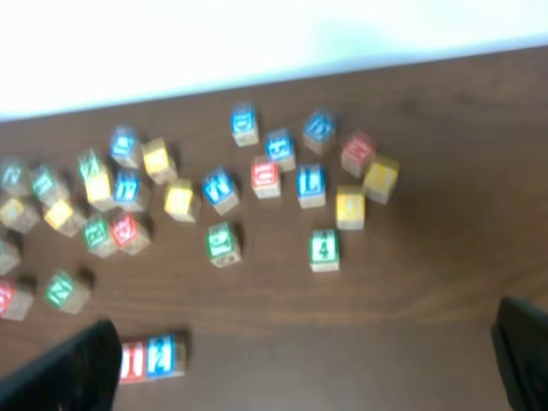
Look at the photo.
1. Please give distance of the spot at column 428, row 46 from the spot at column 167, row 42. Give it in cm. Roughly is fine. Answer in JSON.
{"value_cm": 35}
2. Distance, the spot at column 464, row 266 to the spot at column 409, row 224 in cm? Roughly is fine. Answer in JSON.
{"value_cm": 7}
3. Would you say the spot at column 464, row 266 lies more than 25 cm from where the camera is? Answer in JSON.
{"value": true}
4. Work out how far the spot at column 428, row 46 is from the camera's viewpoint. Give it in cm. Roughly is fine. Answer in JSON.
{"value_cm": 49}
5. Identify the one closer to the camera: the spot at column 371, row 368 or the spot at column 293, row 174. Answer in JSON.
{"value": "spot at column 371, row 368"}
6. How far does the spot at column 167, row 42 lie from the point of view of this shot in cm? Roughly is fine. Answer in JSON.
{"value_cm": 49}
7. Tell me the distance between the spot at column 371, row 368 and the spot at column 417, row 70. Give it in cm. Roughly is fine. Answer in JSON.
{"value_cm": 40}
